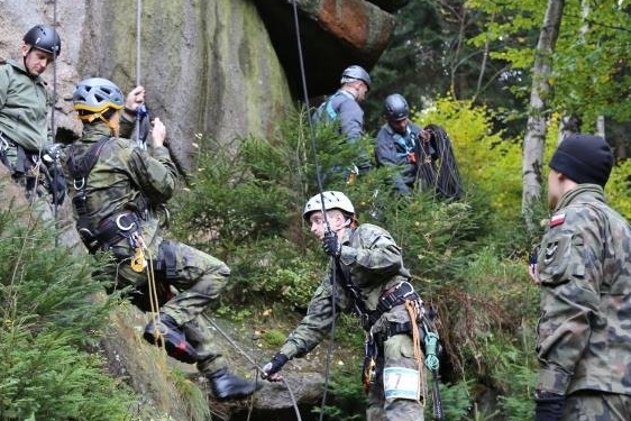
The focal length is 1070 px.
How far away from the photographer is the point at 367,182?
478 inches

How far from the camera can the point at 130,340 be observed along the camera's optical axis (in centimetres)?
778

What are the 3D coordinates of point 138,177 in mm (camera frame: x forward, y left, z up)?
(9053, 1509, 278)

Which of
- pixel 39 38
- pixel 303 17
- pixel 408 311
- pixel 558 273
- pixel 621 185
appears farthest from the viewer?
pixel 621 185

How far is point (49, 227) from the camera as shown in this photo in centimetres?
720

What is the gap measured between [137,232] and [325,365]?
2759 mm

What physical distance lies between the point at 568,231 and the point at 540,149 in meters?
10.9

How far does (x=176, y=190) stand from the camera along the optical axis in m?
13.1

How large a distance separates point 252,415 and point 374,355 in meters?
1.78

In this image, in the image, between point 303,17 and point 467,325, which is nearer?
point 467,325

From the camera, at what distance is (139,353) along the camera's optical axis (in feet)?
25.7

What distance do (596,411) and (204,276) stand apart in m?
4.33

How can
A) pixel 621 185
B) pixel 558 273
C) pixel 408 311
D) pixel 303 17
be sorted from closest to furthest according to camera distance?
pixel 558 273 → pixel 408 311 → pixel 303 17 → pixel 621 185

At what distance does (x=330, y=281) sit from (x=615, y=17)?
9569 millimetres

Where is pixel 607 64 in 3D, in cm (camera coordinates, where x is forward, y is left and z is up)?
(1549, -418, 209)

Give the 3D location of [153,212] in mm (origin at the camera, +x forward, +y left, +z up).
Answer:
(9317, 1424, -19)

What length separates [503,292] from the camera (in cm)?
1212

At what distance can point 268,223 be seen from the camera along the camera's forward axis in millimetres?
12019

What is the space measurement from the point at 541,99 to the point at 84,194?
359 inches

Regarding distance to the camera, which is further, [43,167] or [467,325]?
[467,325]

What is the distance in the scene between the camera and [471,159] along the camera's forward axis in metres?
19.0

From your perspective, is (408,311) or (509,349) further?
(509,349)

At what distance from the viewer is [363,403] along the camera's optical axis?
10.3 m
